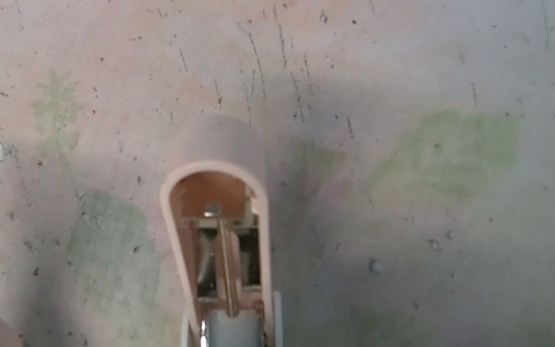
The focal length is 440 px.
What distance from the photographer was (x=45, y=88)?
0.16 metres

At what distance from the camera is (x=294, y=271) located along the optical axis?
0.484 feet

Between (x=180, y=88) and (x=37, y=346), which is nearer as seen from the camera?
(x=37, y=346)

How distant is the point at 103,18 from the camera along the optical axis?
6.79 inches

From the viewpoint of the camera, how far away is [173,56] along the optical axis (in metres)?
0.17

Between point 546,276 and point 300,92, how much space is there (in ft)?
0.30

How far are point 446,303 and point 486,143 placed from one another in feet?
0.17

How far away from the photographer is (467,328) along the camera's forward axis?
145 millimetres

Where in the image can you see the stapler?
[217, 188]

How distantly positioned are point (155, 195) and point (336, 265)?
6.5 centimetres

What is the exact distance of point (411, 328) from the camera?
14.4cm

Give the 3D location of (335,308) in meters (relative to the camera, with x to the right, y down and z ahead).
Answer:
(0.016, 0.040, 0.145)

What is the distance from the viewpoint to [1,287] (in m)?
0.14

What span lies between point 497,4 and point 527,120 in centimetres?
4.3

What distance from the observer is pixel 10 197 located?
152 mm

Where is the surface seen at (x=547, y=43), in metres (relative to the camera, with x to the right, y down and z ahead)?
(0.092, -0.043, 0.170)
